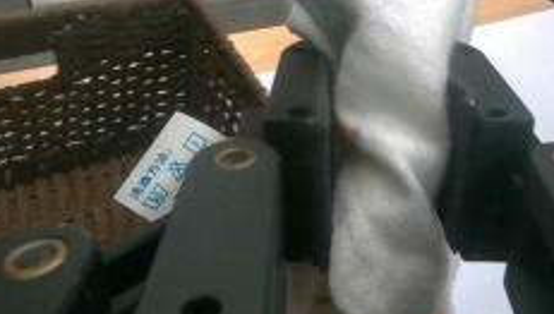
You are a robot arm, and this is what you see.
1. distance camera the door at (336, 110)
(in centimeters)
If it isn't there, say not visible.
not visible
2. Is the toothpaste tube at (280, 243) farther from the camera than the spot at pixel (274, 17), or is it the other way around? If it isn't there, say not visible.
not visible
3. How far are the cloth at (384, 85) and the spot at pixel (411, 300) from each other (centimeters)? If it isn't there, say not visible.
Straight-line distance, the cloth at (384, 85) to the spot at pixel (411, 300): 3.8 cm.
